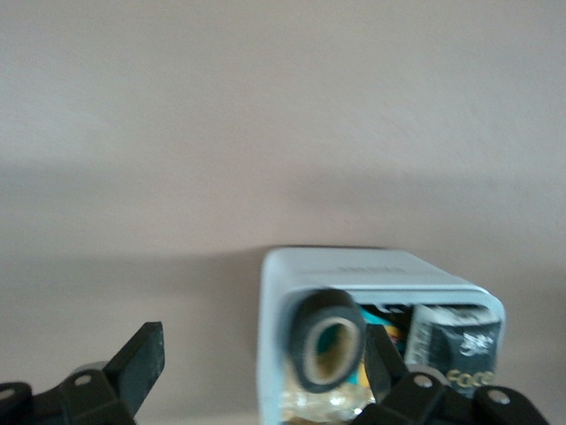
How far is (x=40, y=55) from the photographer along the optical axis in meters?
0.259

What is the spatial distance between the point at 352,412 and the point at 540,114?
1.043 ft

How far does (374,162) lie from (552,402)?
1.136 feet

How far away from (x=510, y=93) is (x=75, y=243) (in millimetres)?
411

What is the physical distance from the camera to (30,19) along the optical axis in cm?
25.4

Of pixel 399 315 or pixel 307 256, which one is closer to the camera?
pixel 399 315

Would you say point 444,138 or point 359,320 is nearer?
point 359,320

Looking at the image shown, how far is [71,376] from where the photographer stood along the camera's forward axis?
0.105 metres

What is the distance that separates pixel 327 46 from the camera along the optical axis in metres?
0.287

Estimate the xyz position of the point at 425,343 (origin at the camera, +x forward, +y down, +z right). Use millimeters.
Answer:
(212, 79, 87)

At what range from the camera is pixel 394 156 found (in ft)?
1.019

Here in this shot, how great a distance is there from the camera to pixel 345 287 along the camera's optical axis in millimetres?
210

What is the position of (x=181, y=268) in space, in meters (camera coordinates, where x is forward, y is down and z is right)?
(0.300, 0.046, -0.091)

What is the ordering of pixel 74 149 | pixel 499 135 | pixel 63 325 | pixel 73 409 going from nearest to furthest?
pixel 73 409
pixel 74 149
pixel 63 325
pixel 499 135

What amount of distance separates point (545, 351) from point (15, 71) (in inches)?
22.16

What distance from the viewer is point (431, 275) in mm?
237

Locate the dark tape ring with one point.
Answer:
(330, 341)

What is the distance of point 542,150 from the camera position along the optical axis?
33.1cm
